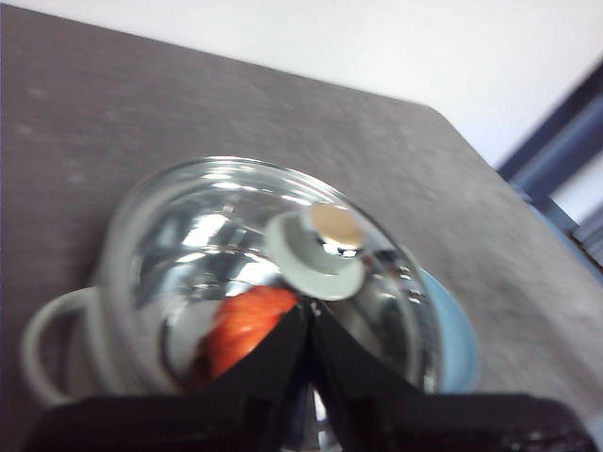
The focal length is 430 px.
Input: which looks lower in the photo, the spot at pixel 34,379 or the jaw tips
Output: the spot at pixel 34,379
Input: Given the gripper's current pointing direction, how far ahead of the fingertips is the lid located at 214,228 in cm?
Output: about 20.8 centimeters
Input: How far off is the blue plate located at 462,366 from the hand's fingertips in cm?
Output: about 40.4 centimeters
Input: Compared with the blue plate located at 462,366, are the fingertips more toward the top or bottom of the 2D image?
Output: top
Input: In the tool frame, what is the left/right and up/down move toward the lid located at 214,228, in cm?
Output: left by 7.6 centimeters, down by 5.1 centimeters
